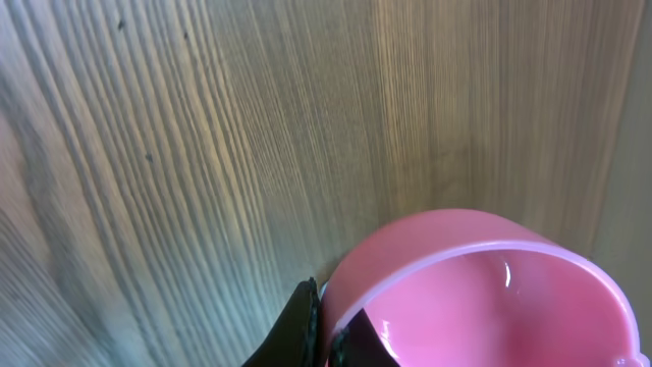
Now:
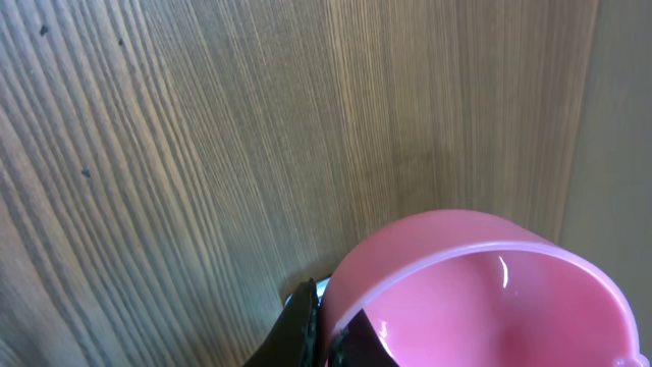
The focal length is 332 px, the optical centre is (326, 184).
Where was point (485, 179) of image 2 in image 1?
[519, 177]
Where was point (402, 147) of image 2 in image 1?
[439, 142]
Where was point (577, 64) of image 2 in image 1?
[619, 61]
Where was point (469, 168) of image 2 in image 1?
[503, 165]
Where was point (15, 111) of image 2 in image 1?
[93, 99]
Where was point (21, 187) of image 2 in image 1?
[94, 168]
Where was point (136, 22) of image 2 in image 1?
[200, 17]
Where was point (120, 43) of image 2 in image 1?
[185, 36]
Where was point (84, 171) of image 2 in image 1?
[147, 156]
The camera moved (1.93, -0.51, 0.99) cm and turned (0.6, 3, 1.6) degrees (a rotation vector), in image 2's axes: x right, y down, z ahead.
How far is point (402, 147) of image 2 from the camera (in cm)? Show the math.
In image 1: (439, 142)
Lens distortion: small
With the camera's turn undone = (439, 142) rotated by (-0.6, -3, -1.6) degrees = (419, 143)
Shift in x = 419 - 402 = 17 px
Pixels from centre = 419 - 326 = 93 px
Depth = (focal length * move right - pixels from centre * move ahead) / shift = (332 * 1.93 - 93 * 0.99) / 17 = (640.76 - 92.07) / 17 = 548.69 / 17 = 32.3 cm
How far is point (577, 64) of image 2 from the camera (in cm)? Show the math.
In image 1: (619, 61)
Lens distortion: small
With the camera's turn undone = (619, 61) rotated by (-0.6, -3, -1.6) degrees = (585, 63)
Shift in x = 585 - 577 = 8 px, too small to triangulate
Depth ≈ 42.0 cm
